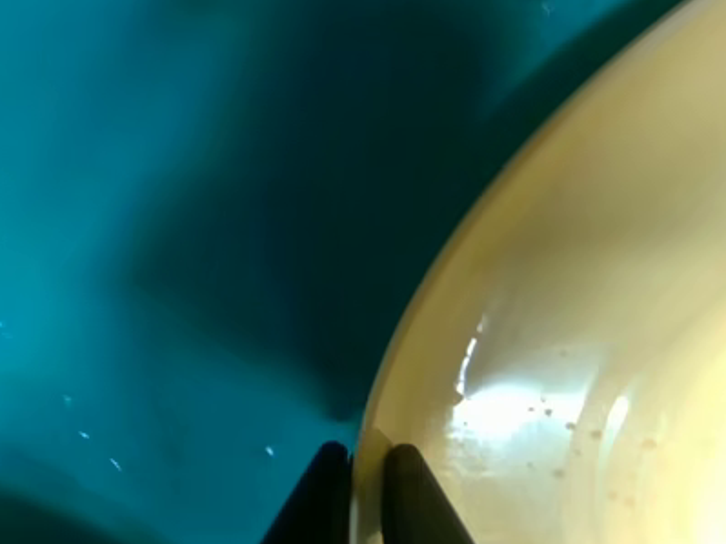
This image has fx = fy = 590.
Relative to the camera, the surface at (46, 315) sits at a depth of 10 cm.
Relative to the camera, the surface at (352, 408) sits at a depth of 10 cm.
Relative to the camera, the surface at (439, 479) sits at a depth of 10 cm.
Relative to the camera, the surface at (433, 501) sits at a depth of 7 cm.
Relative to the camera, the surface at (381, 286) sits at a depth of 9 cm.
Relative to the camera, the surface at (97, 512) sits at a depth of 12 cm.
